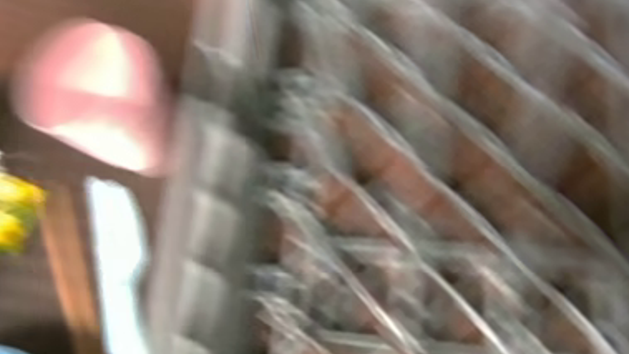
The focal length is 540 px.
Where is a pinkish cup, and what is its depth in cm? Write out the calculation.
Position in the image: (88, 87)
Edge pixels: (76, 148), (132, 33)
Size in pixels = √((132 - 76)² + (148 - 33)²) = 128 px
Real size ≈ 8.0 cm
Distance from the camera = focal length · real size / size in pixels = 540 · 8.0 / 128 = 33.8 cm
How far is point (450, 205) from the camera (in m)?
0.311
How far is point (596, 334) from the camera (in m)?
0.269
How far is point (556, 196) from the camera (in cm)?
29.3
